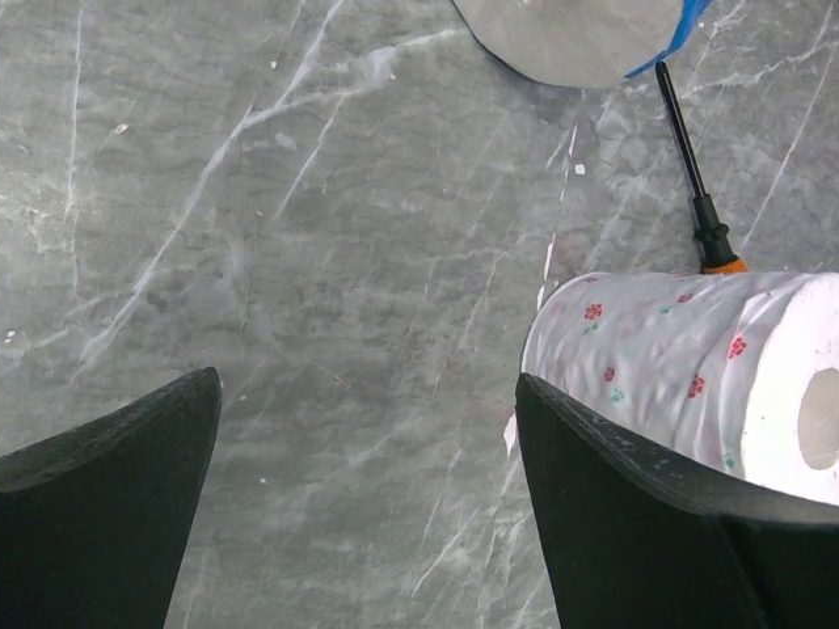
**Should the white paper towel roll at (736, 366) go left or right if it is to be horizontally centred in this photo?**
left

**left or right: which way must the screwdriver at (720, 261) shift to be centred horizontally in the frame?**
left

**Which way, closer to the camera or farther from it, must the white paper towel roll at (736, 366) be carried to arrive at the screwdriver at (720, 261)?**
farther

